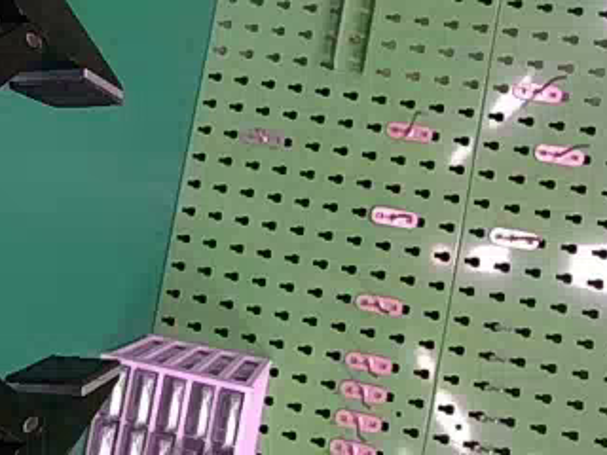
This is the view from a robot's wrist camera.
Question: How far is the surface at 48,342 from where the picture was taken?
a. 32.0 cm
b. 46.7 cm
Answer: b. 46.7 cm

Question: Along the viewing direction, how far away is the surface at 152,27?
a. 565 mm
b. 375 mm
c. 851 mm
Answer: a. 565 mm

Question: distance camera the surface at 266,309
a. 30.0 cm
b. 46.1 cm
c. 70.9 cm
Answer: c. 70.9 cm

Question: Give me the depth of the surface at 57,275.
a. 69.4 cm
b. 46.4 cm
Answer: b. 46.4 cm

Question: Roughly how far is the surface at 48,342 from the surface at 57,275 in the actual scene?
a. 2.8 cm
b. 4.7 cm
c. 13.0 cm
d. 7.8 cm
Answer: d. 7.8 cm

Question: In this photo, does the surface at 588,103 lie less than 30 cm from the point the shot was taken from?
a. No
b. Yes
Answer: a. No

